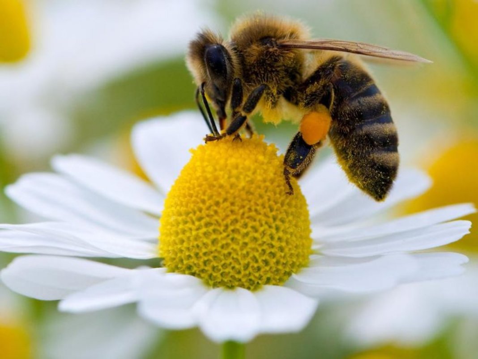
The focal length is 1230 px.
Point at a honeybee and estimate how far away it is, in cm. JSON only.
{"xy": [301, 94], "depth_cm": 6.0}
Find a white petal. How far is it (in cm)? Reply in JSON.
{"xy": [400, 240], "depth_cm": 5.7}
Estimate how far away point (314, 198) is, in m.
0.067
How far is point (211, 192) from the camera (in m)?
0.057
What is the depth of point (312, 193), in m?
0.067
